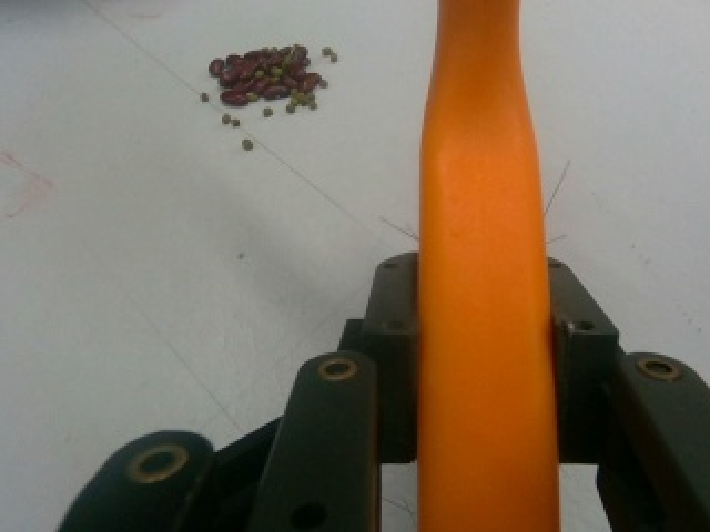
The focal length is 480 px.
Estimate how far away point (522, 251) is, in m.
0.085
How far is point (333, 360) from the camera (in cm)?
7.3
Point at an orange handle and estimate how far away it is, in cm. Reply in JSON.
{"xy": [487, 402], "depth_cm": 7.6}
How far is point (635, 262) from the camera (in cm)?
21.0
